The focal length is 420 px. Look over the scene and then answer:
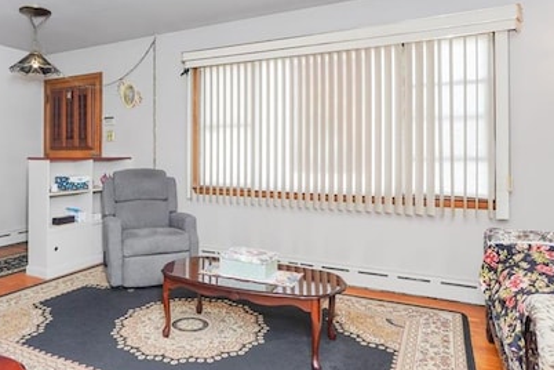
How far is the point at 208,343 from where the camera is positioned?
2.57m

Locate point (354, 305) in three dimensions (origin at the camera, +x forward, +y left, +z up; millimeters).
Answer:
(3328, -555, -888)

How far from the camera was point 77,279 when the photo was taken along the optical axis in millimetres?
3641

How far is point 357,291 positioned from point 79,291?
231cm

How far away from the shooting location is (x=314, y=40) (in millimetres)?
3662

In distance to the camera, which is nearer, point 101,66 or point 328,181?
point 328,181

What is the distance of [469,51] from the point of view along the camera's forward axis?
3.33m

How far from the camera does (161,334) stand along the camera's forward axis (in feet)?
8.63

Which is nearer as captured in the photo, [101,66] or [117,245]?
[117,245]

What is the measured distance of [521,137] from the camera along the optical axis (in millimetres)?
3318

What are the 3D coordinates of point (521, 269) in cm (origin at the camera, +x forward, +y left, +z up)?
(239, -123, -42)

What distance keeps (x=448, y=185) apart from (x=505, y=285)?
4.32ft

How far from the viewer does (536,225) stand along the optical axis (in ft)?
11.0

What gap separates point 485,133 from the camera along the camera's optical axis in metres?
3.36

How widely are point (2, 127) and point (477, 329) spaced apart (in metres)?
5.21

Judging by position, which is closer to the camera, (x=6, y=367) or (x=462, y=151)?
(x=6, y=367)

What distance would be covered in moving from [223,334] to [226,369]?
40 centimetres

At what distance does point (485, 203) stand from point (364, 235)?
937 millimetres

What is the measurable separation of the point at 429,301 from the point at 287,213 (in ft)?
4.38

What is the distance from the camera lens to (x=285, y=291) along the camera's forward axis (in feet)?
7.70

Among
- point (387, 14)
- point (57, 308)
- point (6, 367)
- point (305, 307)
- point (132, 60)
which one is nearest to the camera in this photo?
point (6, 367)

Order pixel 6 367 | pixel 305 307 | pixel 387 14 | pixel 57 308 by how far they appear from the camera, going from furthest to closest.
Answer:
pixel 387 14 > pixel 57 308 > pixel 305 307 > pixel 6 367

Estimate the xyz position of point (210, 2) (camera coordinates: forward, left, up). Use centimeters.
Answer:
(348, 59, 160)
